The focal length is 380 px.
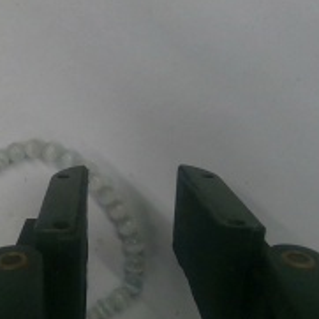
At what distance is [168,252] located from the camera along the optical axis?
0.122 metres

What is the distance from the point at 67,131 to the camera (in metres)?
0.124

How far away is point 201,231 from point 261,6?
0.307 ft

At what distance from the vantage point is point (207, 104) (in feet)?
0.435

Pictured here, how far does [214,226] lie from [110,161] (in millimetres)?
56

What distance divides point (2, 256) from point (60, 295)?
0.013 m

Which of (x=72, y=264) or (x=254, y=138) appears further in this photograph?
(x=254, y=138)

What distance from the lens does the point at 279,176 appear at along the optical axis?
13.2 cm

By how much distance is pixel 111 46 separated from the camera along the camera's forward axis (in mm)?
131

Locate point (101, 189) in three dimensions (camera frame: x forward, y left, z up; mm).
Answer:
(121, 19, -10)

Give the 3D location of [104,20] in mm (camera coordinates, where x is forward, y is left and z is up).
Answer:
(132, 19, 48)

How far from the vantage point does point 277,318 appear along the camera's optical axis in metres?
0.064

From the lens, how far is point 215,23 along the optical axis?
0.453 feet

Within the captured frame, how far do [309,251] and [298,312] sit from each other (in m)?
0.019

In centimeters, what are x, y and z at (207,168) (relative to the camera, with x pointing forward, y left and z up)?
(12.9, -1.5, -0.3)

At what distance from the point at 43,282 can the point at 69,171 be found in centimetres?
3.8

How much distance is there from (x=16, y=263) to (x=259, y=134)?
0.309 feet

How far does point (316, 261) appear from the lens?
2.84 inches

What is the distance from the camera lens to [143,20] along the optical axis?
13.4 cm

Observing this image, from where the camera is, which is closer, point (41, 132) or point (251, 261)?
point (251, 261)
